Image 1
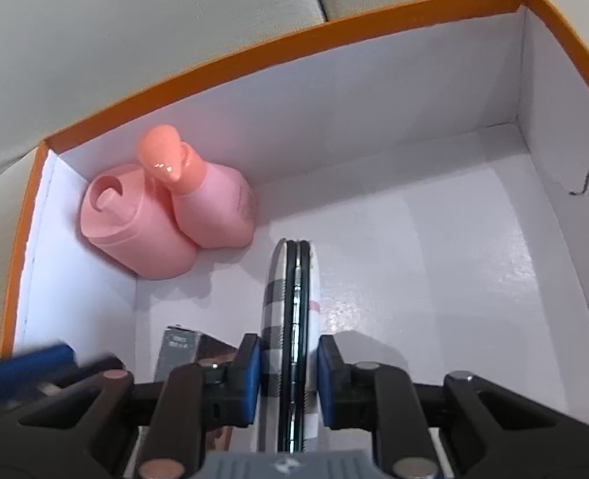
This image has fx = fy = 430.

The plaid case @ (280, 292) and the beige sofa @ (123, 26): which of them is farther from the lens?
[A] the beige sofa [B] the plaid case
[A]

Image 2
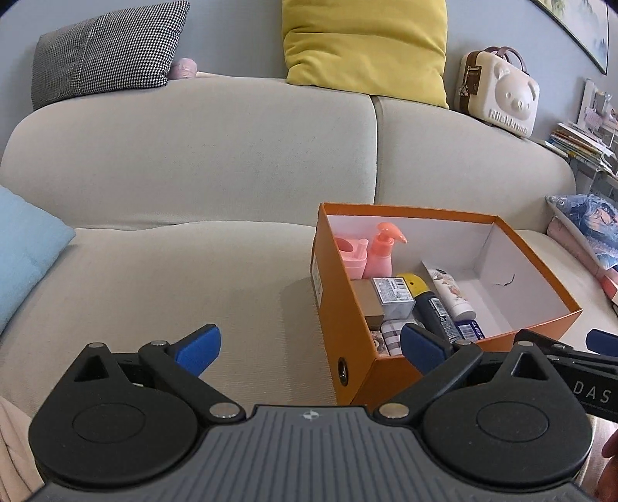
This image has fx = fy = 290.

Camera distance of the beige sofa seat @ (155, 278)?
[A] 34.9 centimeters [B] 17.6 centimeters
[A]

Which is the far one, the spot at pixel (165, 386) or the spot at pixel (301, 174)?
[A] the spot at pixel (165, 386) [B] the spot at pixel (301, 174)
[B]

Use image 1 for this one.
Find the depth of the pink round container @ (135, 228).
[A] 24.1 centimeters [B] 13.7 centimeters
[A]

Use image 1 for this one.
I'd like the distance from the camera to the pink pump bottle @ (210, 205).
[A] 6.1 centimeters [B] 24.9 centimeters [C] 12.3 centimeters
[B]

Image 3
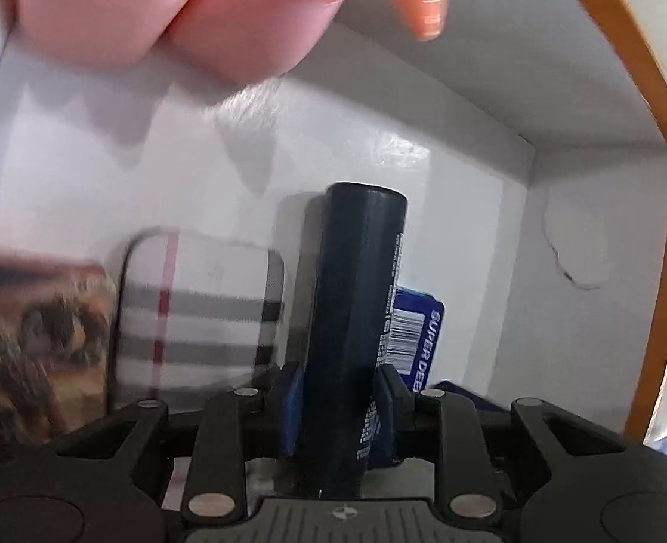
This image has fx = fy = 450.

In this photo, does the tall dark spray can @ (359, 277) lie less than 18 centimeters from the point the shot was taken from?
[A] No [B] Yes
[B]

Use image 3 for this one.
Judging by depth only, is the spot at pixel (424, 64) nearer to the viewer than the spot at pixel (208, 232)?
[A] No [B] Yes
[A]

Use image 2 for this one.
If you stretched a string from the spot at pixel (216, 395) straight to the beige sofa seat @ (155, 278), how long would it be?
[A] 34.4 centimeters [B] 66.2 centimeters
[A]

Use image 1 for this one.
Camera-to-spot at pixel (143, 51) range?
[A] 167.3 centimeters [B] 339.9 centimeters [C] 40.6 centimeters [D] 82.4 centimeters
[C]

